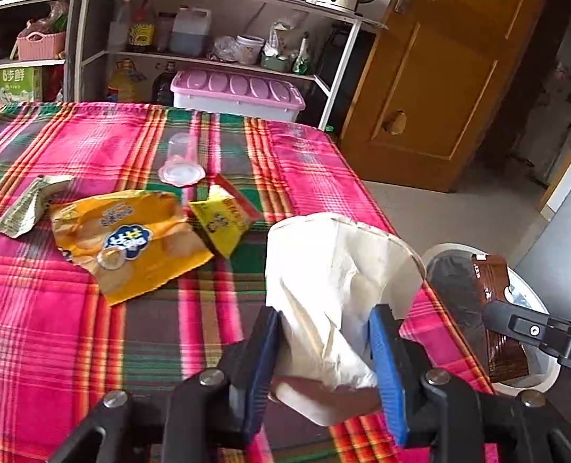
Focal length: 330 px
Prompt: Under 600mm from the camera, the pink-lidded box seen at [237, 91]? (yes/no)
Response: No

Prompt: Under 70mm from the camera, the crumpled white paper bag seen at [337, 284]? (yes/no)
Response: No

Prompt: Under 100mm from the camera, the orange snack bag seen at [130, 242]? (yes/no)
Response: No

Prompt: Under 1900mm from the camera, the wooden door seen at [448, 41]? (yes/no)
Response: Yes

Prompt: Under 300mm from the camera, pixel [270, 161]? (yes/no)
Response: No

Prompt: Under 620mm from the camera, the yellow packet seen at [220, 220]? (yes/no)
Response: Yes

